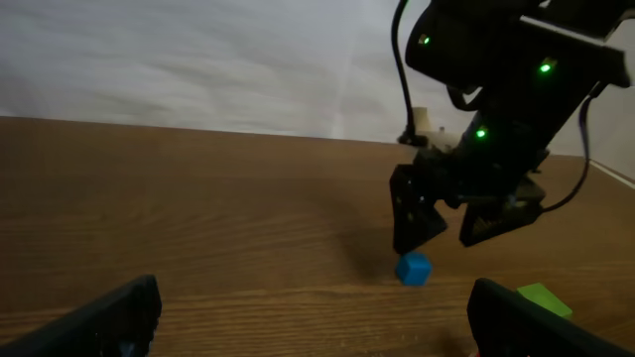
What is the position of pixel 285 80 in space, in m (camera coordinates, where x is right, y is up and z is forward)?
(-0.045, 0.182, 0.592)

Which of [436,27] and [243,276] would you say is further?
[243,276]

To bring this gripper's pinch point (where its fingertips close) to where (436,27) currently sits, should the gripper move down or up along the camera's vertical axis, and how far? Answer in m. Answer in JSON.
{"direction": "up", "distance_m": 0.149}

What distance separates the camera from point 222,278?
317 mm

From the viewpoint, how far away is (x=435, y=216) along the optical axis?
0.887 feet

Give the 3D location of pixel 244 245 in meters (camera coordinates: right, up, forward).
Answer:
(-0.073, -0.074, 0.362)

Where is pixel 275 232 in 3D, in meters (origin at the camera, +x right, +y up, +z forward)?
(-0.042, -0.064, 0.390)

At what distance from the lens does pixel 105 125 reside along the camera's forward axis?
0.547 meters

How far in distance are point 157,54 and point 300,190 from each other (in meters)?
0.323

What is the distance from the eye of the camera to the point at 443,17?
9.22 inches

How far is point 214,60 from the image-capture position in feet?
1.789

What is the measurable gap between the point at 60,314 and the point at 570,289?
0.543m

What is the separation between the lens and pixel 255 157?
1.801ft

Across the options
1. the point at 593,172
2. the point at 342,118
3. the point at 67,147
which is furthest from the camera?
the point at 593,172

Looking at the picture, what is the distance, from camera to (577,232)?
52.3 cm

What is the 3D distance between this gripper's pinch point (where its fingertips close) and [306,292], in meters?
0.237

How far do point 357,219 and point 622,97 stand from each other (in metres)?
0.839

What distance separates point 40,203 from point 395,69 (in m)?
0.595

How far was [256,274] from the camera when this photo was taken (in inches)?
12.94

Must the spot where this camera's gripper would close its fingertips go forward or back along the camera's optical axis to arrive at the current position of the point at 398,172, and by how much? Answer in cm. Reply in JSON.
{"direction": "forward", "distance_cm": 19.9}

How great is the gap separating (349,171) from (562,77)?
1.237 ft

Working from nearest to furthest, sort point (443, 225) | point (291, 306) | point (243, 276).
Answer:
point (443, 225) < point (291, 306) < point (243, 276)

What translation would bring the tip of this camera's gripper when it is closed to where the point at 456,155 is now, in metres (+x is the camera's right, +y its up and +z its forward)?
(0.124, 0.056, 0.175)

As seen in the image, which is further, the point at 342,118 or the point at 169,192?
the point at 342,118

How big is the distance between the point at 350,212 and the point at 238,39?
0.343 m

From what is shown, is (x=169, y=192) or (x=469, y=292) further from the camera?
(x=169, y=192)

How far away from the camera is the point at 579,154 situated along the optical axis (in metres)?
0.880
